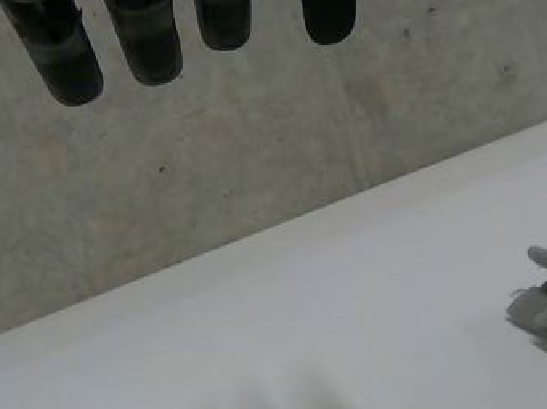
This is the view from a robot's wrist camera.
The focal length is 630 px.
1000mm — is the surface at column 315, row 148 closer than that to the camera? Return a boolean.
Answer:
true
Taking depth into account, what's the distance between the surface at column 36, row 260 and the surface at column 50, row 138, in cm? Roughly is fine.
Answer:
They're about 13cm apart.
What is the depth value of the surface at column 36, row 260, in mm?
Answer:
That's 680mm.
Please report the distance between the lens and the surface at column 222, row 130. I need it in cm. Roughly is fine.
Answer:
70cm or so.
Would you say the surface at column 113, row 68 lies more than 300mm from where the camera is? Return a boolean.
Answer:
true
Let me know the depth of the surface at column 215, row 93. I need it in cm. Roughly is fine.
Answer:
Roughly 70cm from the viewpoint.
